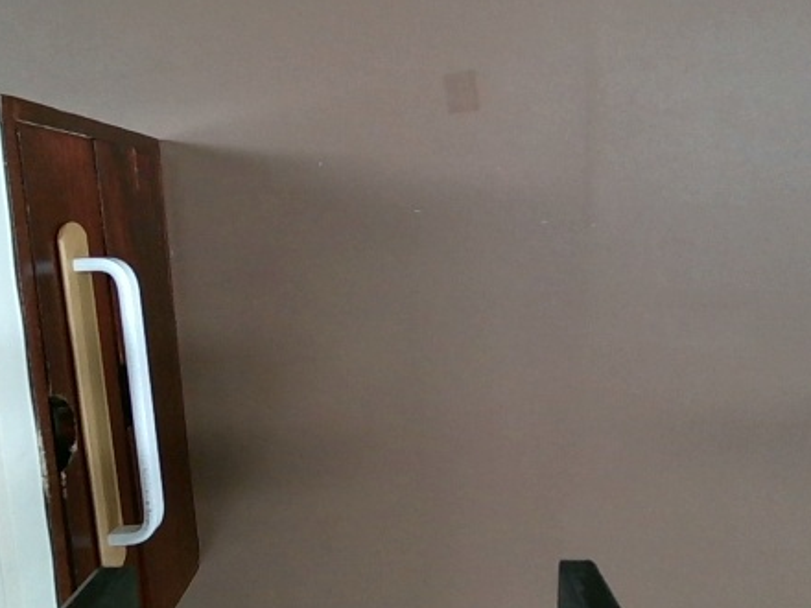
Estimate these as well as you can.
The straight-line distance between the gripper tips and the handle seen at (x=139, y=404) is 11.0 inches.
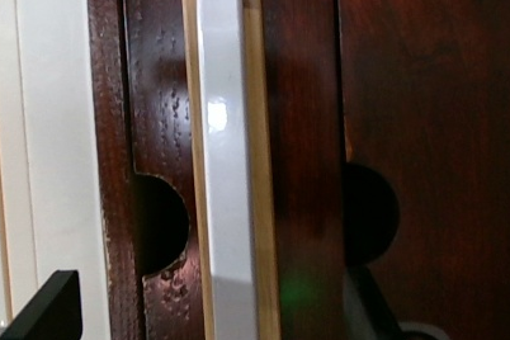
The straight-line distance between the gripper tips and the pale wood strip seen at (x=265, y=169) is 1.5 inches.
